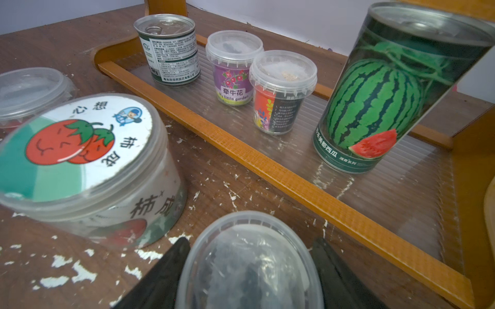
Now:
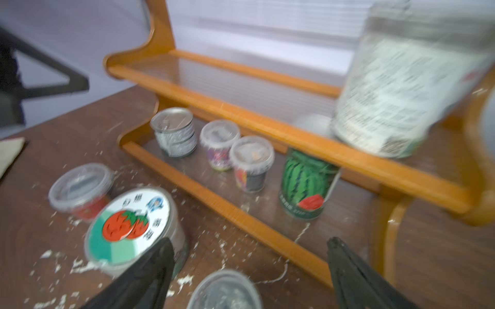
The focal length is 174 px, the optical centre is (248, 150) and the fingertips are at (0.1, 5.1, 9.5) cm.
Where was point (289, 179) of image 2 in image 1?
[347, 105]
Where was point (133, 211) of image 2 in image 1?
[90, 122]
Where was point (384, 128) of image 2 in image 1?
out of view
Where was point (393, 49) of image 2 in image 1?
out of view
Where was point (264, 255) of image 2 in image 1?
[293, 215]
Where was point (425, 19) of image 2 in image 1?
out of view
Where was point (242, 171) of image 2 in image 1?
[270, 92]
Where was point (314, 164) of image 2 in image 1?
[419, 63]
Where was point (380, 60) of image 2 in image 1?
out of view
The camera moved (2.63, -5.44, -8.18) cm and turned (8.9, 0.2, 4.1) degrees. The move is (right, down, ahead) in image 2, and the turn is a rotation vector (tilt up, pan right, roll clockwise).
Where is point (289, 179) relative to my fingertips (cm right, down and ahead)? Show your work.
Match in image 1: (347, 105)
Lens distortion: small, but non-square pixels can throw off triangulation
Depth by eye ≈ 23.2 cm
Right of the camera ≈ 5.4 cm
Down from the camera ≈ 3.6 cm
From the fingertips = (right, down, depth) − fingertips = (5.4, 3.6, 23.2) − (0.1, 5.1, 9.5) = (5.3, -1.5, 13.7) cm
Is that point where the fingertips would close? no
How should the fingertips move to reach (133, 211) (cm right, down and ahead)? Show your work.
Match in image 1: (90, 122)
Lens distortion: small, but non-square pixels can throw off triangulation
Depth by eye ≈ 19.1 cm
Right of the camera ≈ -12.7 cm
Down from the camera ≈ 6.3 cm
From the fingertips = (right, down, depth) − fingertips = (-12.7, 6.3, 19.1) − (0.1, 5.1, 9.5) = (-12.8, 1.2, 9.6) cm
Is that point where the fingertips would close? no
